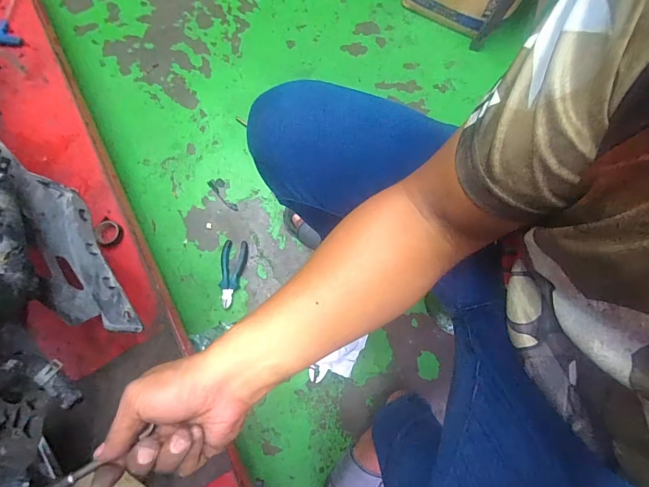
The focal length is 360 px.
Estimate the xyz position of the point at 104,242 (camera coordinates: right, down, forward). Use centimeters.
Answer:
(-42.6, -0.2, 69.0)

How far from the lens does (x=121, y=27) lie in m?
1.00

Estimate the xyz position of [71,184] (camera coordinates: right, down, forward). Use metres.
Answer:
(-0.513, -0.120, 0.724)

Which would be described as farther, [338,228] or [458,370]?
[458,370]

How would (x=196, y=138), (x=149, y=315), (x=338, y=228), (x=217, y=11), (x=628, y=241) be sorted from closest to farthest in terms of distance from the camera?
1. (x=628, y=241)
2. (x=338, y=228)
3. (x=149, y=315)
4. (x=196, y=138)
5. (x=217, y=11)

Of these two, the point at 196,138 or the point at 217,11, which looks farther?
the point at 217,11

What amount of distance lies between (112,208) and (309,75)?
24.41 inches

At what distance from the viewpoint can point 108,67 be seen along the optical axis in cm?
95.1

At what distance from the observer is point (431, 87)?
38.15 inches

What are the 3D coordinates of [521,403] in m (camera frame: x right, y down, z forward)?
(0.199, 0.162, 0.366)

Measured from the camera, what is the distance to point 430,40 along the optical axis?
99.9 cm

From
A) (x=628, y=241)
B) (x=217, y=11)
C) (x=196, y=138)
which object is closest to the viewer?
(x=628, y=241)

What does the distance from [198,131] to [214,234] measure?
0.28m

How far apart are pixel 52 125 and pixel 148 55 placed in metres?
0.35

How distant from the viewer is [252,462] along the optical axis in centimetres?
71.8

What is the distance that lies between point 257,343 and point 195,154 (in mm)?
726

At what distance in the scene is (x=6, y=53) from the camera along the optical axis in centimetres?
80.3

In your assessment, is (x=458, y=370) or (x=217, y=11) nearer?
(x=458, y=370)

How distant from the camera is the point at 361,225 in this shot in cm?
33.0

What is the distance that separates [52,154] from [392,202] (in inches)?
29.86

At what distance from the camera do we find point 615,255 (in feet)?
0.66

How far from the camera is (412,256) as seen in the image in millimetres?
316

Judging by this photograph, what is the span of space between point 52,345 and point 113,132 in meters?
0.55
